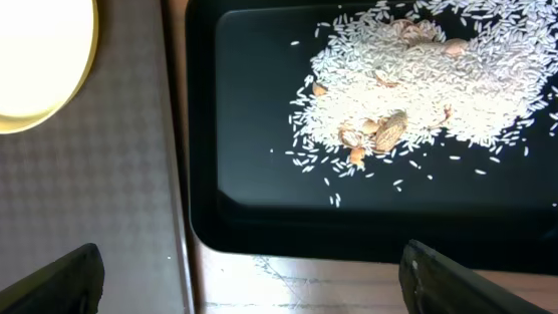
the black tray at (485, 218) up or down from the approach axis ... down
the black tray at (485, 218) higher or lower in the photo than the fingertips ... higher
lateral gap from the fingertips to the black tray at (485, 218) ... 6.8 in to the right
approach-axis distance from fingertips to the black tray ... 4.8 in
